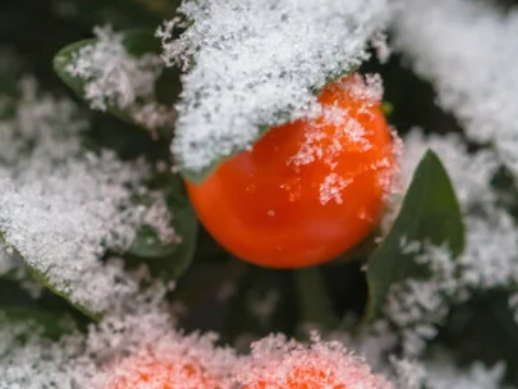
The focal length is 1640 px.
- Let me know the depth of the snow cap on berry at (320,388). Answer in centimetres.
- 13.6 cm
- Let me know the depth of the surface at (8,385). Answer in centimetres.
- 14.2 cm
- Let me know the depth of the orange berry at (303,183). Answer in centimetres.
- 13.4 cm
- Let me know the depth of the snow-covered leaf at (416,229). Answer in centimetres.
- 14.8 cm
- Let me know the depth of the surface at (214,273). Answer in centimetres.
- 16.4 cm
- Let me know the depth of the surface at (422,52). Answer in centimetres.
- 16.4 cm
